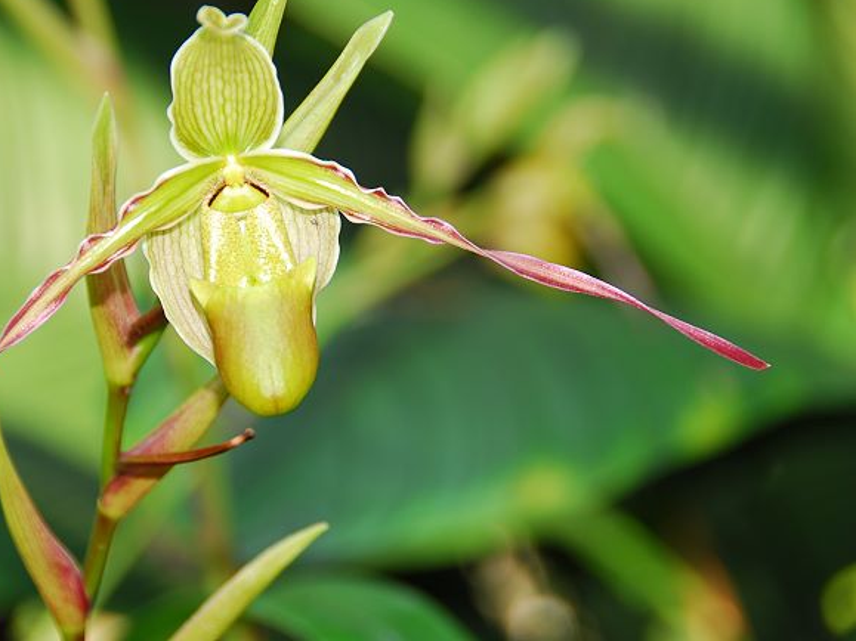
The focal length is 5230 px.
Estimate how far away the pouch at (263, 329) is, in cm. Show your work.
Endpoints: (271, 276), (271, 416)
True span ≈ 2.3 cm
Span in pixels = 416 - 276 = 140 px
Distance = focal length * true span / span in pixels = 5230 * 2.3 / 140 = 85.9 cm
